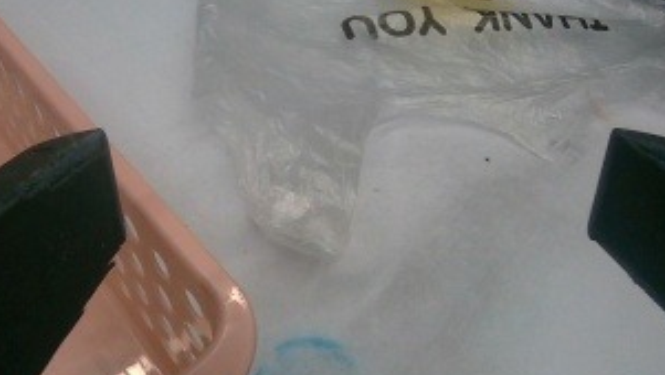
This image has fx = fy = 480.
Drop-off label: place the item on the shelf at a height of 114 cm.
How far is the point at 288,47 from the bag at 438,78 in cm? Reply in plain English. The distance is about 10.4 centimetres.
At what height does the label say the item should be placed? 114 cm
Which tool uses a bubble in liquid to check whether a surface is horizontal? a spirit level
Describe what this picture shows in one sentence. A see-through plastic bag with printed lettering lies on a white surface near a plastic basket, with two dark gripper fingers at the sides.
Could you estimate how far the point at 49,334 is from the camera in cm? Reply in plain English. 6.5 centimetres.
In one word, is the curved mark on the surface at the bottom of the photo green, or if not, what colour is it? Blue
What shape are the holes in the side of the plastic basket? elongated ovals
